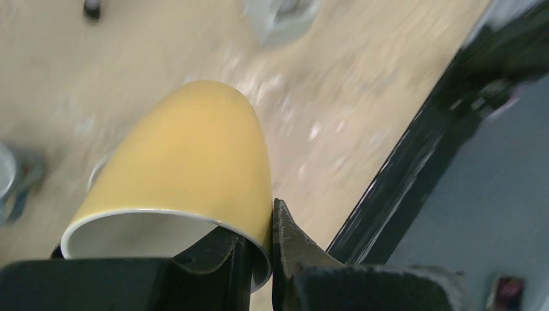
If you measured from the camera, would the surface at (x=156, y=226) or the mug at (x=188, y=155) be closer? Answer in a sentence. Checking the surface at (x=156, y=226) against the mug at (x=188, y=155), the one with less depth is the mug at (x=188, y=155).
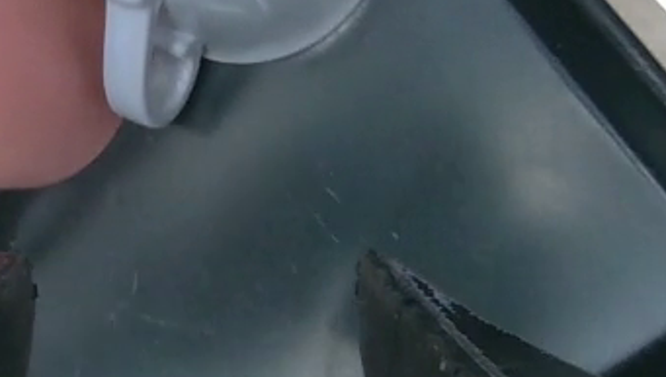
If you measured from the camera, would the surface at (x=567, y=51) or the surface at (x=401, y=292) be closer? Answer in a sentence. Checking the surface at (x=567, y=51) against the surface at (x=401, y=292), the one with less depth is the surface at (x=401, y=292).
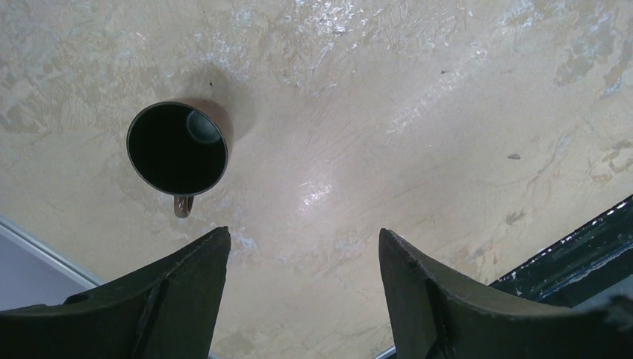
If you measured from the camera, would the mug at (x=177, y=149) or the surface at (x=395, y=286) be closer? Answer in a sentence. Checking the mug at (x=177, y=149) against the surface at (x=395, y=286), the one with less depth is the surface at (x=395, y=286).
